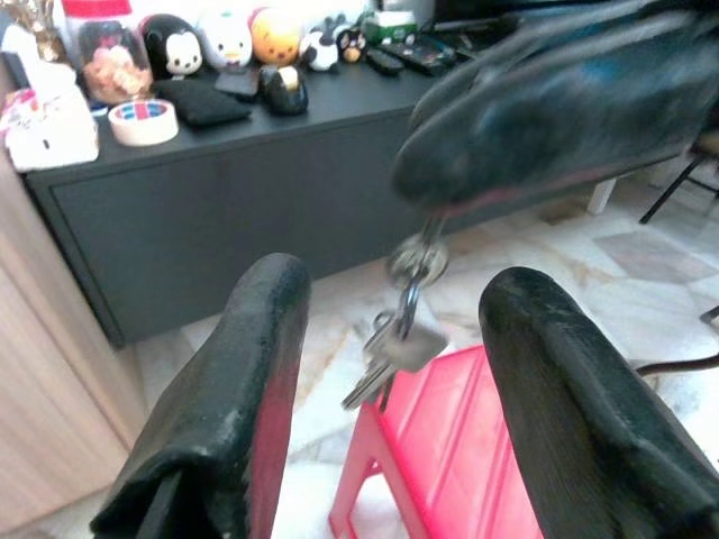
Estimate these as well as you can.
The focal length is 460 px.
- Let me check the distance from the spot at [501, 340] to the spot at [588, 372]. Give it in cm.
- approx. 2.9 cm
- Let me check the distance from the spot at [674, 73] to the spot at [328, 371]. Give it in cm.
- approx. 100.5 cm
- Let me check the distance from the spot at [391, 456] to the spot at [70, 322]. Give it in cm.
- approx. 44.6 cm
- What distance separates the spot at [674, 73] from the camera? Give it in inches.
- approx. 3.7 in
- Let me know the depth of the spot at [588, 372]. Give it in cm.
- approx. 6.4 cm
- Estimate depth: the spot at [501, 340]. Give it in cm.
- approx. 9.3 cm
